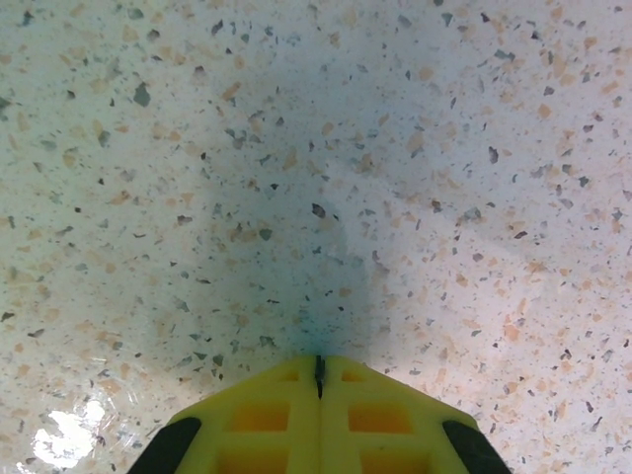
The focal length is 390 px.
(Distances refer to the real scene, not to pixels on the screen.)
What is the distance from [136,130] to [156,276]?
0.032 metres

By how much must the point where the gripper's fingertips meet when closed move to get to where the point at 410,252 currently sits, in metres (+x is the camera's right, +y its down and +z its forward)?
(0.022, -0.030, 0.000)

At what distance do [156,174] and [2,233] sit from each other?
0.035 m

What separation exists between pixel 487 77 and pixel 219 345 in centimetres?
8.9

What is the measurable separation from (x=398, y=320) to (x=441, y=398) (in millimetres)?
26

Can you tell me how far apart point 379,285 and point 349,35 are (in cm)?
5.8

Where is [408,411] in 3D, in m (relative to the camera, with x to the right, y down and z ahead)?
(0.016, 0.031, 0.067)

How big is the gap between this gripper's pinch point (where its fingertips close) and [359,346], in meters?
0.012

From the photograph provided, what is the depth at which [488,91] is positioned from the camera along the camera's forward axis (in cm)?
9.0

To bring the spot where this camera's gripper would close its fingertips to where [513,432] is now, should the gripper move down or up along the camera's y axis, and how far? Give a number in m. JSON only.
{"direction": "down", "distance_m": 0.020}

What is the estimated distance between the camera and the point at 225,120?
0.273ft

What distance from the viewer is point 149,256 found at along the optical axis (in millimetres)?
85

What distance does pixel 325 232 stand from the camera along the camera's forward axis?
0.090 metres

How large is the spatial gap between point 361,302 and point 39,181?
0.076 m

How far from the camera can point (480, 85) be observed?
3.52 inches

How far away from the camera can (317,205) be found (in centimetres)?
8.9

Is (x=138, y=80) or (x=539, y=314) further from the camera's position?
(x=539, y=314)

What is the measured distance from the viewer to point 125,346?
8.8 cm

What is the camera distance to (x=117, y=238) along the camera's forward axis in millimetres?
84

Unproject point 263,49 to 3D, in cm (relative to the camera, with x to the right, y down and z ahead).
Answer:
(-1.1, -4.0, 8.2)

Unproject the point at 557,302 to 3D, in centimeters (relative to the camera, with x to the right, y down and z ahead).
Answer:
(6.4, 1.8, 10.1)

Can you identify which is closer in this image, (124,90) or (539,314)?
(124,90)

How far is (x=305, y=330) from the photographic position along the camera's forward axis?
3.66 inches

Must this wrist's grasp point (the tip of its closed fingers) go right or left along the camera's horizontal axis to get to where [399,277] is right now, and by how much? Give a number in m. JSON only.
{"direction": "right", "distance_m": 0.019}
